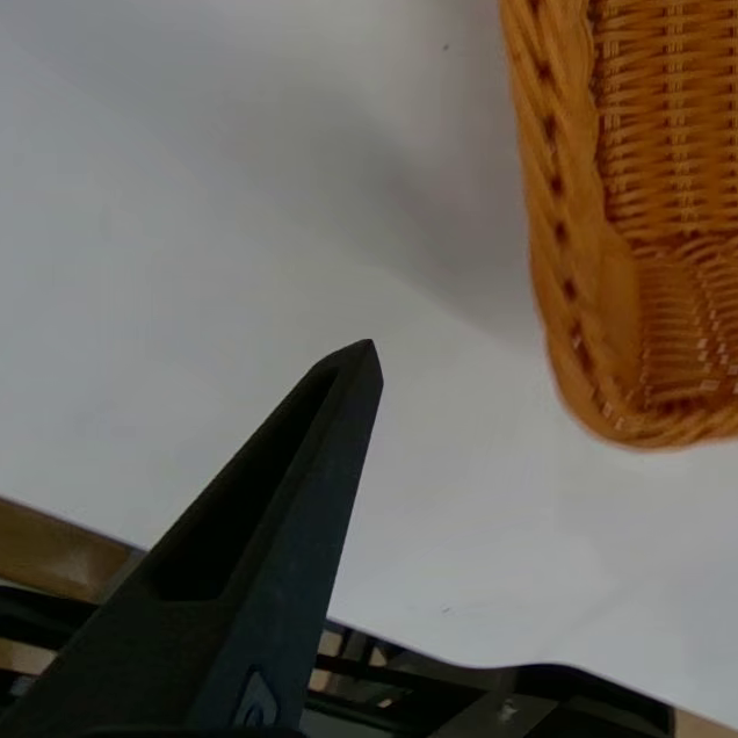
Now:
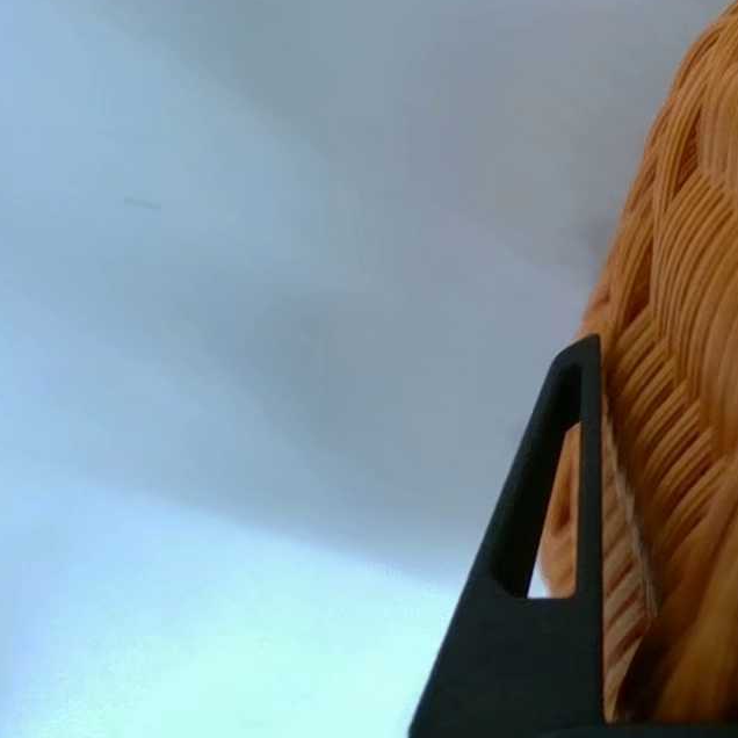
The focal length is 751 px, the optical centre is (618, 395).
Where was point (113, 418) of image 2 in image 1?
[395, 216]
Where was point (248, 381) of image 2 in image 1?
[483, 199]
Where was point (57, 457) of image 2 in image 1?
[354, 241]
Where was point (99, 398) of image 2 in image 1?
[391, 199]
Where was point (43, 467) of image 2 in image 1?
[344, 247]
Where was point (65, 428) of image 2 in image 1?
[365, 219]
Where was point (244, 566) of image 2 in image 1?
[447, 357]
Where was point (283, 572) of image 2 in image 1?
[472, 367]
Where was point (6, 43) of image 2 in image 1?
out of view
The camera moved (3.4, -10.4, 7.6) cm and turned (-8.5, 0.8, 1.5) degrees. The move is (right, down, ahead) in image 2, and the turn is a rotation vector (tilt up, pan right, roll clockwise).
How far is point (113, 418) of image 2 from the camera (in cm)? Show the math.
Same point in image 1: (395, 216)
Lens distortion: small
With the camera's turn undone = (395, 216) rotated by (8.5, -0.8, -1.5) degrees = (366, 98)
Shift in y = 98 − 418 = -320 px
Pixels from centre = 98 − 395 = -297 px
Depth = (focal length × move down − pixels from centre × move ahead) ÷ shift = (751 × (-10.4) − (-297) × 7.6) ÷ (-320) = (-7810.4 − (-2257.2)) ÷ (-320) = -5553.2 ÷ (-320) = 17.4 cm
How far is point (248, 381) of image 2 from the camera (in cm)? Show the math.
Same point in image 1: (483, 199)
Lens distortion: small
With the camera's turn undone = (483, 199) rotated by (8.5, -0.8, -1.5) degrees = (458, 78)
Shift in y = 78 − 381 = -303 px
Pixels from centre = 78 − 395 = -317 px
Depth = (focal length × move down − pixels from centre × move ahead) ÷ shift = (751 × (-10.4) − (-317) × 7.6) ÷ (-303) = (-7810.4 − (-2409.2)) ÷ (-303) = -5401.2 ÷ (-303) = 17.8 cm
